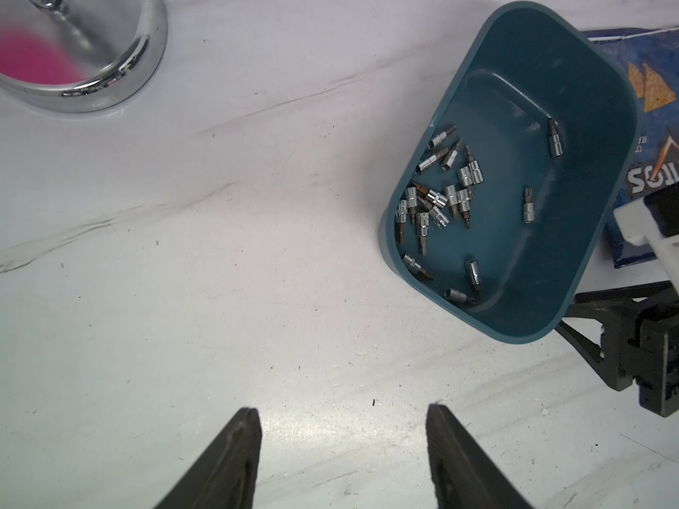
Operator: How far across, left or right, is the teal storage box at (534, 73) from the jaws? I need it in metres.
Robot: Right: 0.202m
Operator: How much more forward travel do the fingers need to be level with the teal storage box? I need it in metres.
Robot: 0.265m
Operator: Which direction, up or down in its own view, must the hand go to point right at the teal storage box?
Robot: Up
